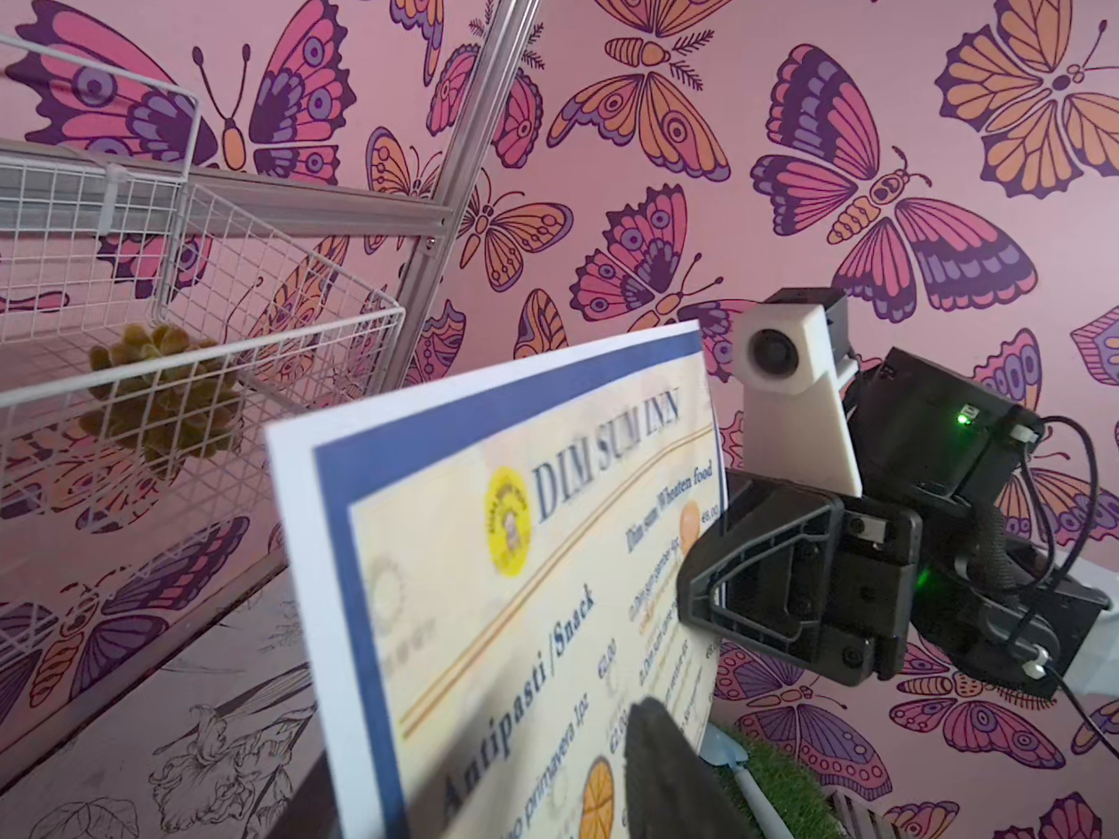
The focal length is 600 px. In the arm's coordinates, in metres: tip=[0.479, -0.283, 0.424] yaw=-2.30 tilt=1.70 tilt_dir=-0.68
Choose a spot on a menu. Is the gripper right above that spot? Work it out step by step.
Menu: at (497, 502)
Spot straight below the gripper: (497, 766)
Offset right in the picture ~ -0.012 m
Offset up in the picture ~ 0.020 m
Picture right, in the arm's axes = (cos(yaw), sin(yaw)) = (cos(-2.30), sin(-2.30)) = (-0.666, -0.746)
Picture up, in the arm's axes = (-sin(yaw), cos(yaw)) = (0.746, -0.666)
Move = offset right * picture right + offset up * picture up = -0.012 * (-0.666, -0.746) + 0.020 * (0.746, -0.666) = (0.023, -0.004) m
Goal = tip + move = (0.479, -0.283) + (0.023, -0.004) = (0.502, -0.287) m
Distance to move = sqrt(0.023**2 + (-0.004)**2) = 0.023 m
Lined up (within 0.02 m)? 0.023 >= 0.02, so no
